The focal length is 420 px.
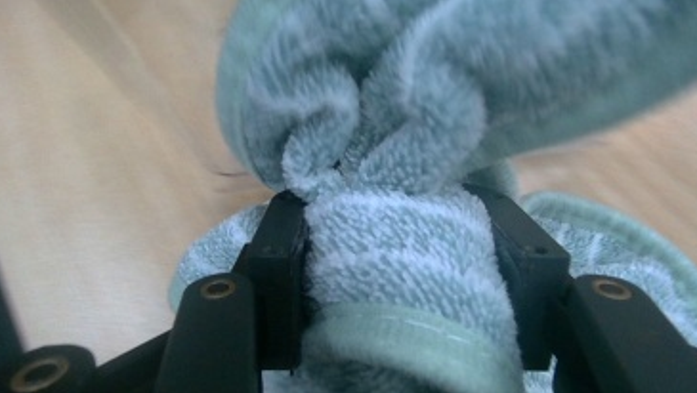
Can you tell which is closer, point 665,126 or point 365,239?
point 365,239

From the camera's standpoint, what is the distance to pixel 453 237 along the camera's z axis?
0.249 ft

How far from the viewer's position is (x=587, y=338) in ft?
0.200

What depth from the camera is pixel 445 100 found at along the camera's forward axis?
7.2cm

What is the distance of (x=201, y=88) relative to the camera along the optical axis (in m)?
0.182

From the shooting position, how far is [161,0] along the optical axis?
201 millimetres

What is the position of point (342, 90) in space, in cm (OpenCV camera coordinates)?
(-0.1, -2.0, 7.8)

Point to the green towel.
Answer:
(405, 100)

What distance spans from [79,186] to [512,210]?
0.166m

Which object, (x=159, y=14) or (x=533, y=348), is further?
(x=159, y=14)

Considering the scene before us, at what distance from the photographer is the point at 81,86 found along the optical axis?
0.611 ft

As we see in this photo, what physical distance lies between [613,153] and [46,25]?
0.262m

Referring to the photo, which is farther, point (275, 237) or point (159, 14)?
point (159, 14)

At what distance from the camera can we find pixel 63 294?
0.154 m

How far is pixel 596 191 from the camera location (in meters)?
0.157

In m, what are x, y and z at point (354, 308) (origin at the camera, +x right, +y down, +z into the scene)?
(0.001, 0.019, 0.072)

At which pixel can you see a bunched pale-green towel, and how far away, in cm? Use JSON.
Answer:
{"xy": [443, 109], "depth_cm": 7.3}

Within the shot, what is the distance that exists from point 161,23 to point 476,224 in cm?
18.4

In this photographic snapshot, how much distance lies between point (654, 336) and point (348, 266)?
1.84 inches
